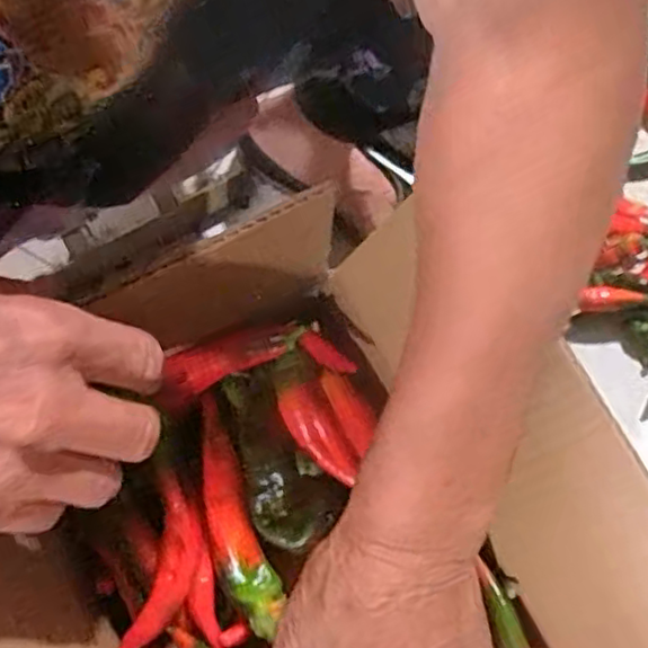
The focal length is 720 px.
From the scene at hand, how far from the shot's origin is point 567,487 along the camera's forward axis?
29.0cm

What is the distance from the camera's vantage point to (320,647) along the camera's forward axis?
0.949ft

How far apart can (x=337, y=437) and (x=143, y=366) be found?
0.408ft

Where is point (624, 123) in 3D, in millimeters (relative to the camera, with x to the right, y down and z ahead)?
(96, -64, 238)

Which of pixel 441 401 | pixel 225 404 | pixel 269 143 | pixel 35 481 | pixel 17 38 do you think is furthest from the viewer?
pixel 269 143

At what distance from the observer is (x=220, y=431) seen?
351 millimetres

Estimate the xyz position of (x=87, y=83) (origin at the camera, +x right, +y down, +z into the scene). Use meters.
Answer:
(-0.123, -0.124, 0.377)

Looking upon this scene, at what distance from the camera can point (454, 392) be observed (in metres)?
0.261

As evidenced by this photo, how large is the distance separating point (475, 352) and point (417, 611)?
111mm

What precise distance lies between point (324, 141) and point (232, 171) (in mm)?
136

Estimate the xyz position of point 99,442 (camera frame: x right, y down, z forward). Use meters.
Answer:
(-0.075, 0.039, 0.238)

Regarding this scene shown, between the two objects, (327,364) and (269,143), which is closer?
(327,364)

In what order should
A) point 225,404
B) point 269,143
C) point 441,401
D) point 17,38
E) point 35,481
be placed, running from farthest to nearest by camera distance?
point 269,143 → point 225,404 → point 17,38 → point 441,401 → point 35,481

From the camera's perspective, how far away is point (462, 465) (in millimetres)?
272

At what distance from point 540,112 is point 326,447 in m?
0.182

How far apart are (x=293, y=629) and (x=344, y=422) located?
0.097 m

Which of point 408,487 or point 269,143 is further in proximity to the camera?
point 269,143

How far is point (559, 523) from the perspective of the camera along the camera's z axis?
11.52 inches

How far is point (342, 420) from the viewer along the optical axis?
1.143ft

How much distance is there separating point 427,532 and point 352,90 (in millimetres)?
295

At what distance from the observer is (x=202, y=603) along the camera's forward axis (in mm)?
323

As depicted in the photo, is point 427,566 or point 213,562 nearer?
point 427,566

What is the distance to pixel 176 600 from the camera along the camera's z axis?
316 millimetres
